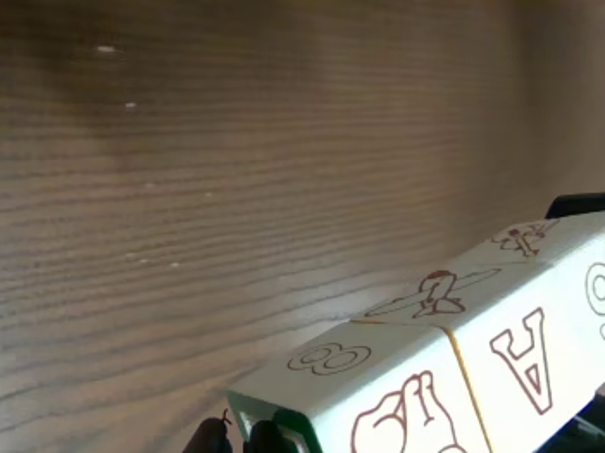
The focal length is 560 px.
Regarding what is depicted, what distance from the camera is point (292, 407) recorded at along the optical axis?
0.265 feet

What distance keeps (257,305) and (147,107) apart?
0.319 feet

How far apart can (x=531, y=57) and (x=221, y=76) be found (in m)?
0.255

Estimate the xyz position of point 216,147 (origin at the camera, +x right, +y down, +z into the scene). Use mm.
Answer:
(-31, -28, 196)

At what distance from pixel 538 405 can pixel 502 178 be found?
29.8cm

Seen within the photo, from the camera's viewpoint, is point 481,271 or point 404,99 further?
point 404,99

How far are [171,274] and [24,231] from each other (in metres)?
0.056

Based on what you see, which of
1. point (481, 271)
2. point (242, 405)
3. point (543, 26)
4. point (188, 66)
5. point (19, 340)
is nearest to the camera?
point (242, 405)

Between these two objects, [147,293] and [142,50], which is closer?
[142,50]

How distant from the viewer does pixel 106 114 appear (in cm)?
16.1

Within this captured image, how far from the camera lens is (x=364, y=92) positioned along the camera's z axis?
0.251 meters

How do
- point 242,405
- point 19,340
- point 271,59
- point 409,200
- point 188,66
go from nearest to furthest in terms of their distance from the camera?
point 242,405, point 19,340, point 188,66, point 271,59, point 409,200

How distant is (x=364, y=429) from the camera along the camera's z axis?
82 mm

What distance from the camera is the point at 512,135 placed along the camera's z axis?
1.246 ft

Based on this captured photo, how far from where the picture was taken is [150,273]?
0.613ft

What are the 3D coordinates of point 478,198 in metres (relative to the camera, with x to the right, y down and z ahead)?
(0.108, -0.017, 0.364)

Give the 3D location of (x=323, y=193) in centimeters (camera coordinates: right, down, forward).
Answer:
(0.8, -1.4, 24.7)

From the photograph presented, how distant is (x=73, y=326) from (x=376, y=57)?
0.169m

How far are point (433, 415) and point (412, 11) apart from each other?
0.217 m

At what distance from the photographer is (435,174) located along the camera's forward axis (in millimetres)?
315

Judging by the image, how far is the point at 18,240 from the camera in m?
0.149

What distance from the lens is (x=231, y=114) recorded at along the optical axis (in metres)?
0.198

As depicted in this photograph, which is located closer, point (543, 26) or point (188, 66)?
point (188, 66)
